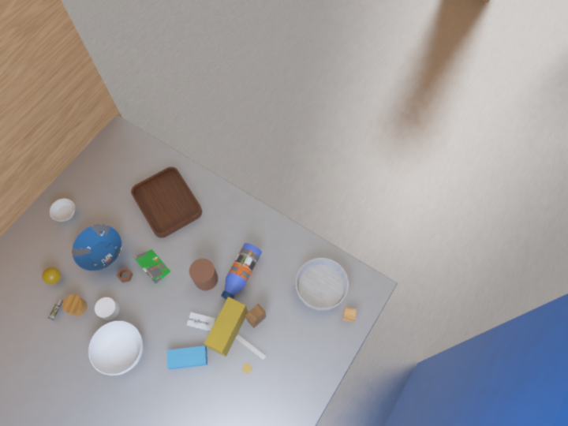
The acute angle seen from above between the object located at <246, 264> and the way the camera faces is 25°.
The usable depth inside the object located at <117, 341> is 55 mm.
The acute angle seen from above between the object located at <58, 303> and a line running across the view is 71°.
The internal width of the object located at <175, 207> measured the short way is 124 mm.
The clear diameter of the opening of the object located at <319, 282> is 121 mm.
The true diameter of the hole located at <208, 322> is 16 mm.
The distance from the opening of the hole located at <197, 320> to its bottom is 4 mm.
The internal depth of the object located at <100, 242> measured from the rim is 40 mm.
